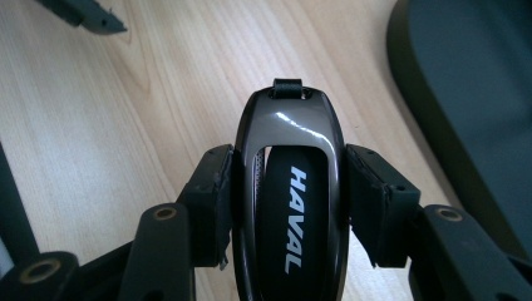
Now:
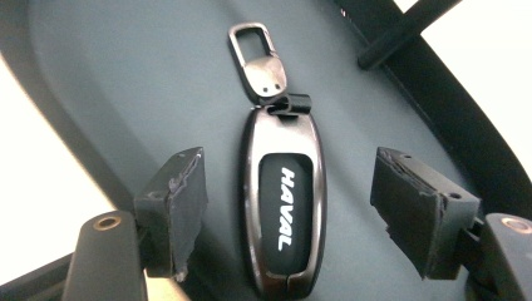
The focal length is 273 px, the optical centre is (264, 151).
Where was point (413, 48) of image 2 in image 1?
out of view
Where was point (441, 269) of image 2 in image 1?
on the gripper
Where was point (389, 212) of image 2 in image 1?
on the gripper
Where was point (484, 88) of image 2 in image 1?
out of view
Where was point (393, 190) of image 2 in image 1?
on the gripper
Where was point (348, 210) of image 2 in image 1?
out of view
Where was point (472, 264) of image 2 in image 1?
on the gripper
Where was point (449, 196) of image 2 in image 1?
on the gripper
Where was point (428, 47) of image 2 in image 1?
out of view
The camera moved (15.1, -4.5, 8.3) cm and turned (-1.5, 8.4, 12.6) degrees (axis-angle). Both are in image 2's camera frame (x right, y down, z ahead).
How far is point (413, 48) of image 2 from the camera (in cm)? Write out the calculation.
Match in image 1: out of view, so can't triangulate
Depth ≈ 13.9 cm
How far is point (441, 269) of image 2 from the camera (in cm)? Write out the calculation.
Match in image 1: it moves with the camera, so can't triangulate
Depth ≈ 7.1 cm
